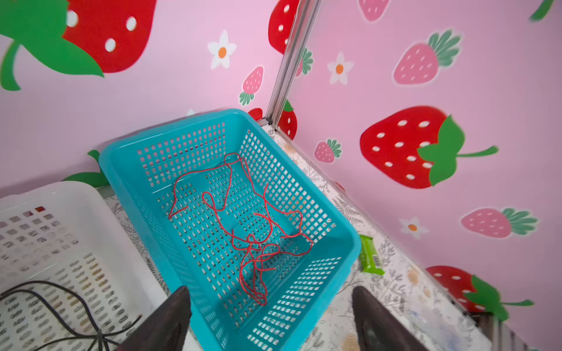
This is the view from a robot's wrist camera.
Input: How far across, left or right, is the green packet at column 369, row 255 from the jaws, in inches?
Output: Should be 7.9 in to the right.
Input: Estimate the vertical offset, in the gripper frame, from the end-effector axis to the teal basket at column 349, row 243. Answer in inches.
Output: Move 5.5 in down.
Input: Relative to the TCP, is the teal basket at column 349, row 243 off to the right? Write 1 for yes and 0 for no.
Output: 1
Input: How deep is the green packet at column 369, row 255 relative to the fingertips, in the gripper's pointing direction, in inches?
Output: 9.6 in along the approach axis.
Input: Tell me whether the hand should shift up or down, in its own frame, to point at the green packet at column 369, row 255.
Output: The gripper should go down.
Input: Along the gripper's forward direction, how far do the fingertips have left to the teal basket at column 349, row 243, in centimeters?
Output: Estimated 18.2 cm.
